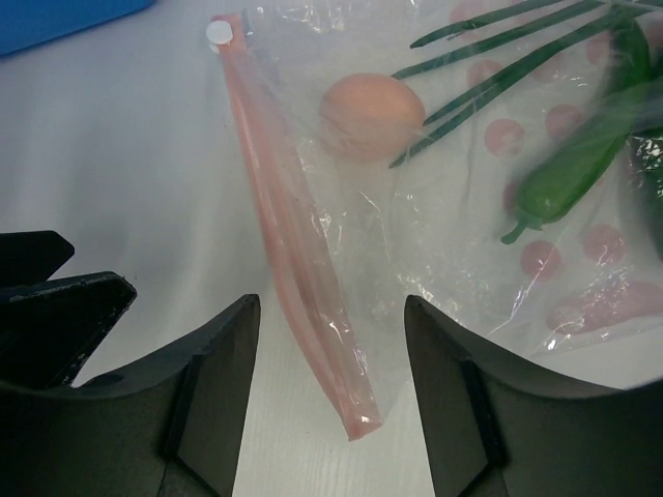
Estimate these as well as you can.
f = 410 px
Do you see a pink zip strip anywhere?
yes
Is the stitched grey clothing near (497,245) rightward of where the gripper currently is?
I don't see the stitched grey clothing anywhere in the frame.
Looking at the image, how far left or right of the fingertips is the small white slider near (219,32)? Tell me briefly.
Estimate: 70 millimeters left.
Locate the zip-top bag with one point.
(435,238)
